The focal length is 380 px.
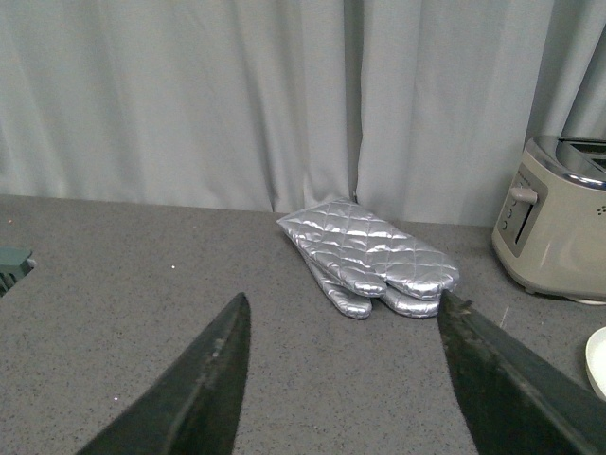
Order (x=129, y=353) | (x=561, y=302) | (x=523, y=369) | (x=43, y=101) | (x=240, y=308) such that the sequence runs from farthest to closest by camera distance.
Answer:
(x=43, y=101), (x=561, y=302), (x=129, y=353), (x=240, y=308), (x=523, y=369)

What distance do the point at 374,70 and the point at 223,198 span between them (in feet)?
1.13

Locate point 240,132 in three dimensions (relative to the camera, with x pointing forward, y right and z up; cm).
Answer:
(63.2, -10.5, 16.9)

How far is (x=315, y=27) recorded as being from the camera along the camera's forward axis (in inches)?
20.66

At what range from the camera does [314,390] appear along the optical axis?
1.307 ft

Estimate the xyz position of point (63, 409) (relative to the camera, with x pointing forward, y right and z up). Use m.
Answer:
(0.372, -0.237, -0.174)

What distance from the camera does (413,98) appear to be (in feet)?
1.90

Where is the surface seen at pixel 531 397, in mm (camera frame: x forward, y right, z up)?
(64, 39, -28)

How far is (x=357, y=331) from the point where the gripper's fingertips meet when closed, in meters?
0.39

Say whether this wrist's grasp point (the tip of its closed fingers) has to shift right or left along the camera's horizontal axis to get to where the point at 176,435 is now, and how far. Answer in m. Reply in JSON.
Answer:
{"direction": "left", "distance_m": 0.030}

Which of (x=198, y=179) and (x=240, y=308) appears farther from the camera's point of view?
(x=198, y=179)

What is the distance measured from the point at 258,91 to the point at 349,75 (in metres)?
0.14

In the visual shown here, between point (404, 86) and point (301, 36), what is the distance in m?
0.17

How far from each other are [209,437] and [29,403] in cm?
42.2

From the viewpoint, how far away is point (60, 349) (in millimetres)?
432

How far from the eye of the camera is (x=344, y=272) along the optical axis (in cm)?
49.4

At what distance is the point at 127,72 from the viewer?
594 millimetres

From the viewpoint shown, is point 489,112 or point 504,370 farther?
point 489,112

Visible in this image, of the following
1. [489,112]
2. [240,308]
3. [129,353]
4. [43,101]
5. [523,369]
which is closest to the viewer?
[523,369]

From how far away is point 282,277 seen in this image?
0.55m

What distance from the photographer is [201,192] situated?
0.71 m

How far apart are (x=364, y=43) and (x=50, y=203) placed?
2.076 ft

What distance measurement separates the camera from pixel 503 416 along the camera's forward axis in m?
0.07

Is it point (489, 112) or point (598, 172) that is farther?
point (489, 112)

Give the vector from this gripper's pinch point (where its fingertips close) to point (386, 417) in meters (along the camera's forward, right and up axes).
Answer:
(0.272, 0.073, -0.165)

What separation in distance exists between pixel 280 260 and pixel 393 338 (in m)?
0.21

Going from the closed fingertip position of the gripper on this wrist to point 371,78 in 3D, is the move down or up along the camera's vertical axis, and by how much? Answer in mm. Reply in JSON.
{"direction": "up", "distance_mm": 244}
